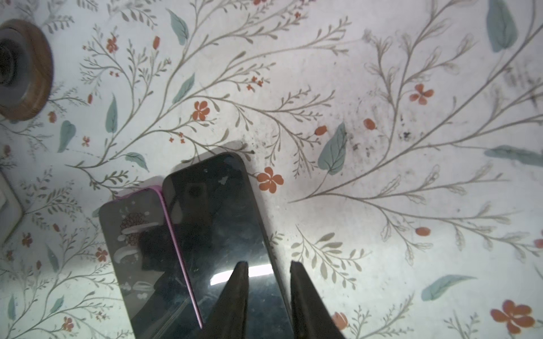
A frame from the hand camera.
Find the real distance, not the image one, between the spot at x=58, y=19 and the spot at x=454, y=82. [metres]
0.332 m.

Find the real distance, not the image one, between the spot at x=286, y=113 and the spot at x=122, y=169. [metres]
0.155 m.

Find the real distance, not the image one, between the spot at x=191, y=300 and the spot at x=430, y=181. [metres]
0.187 m.

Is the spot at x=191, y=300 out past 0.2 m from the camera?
No.

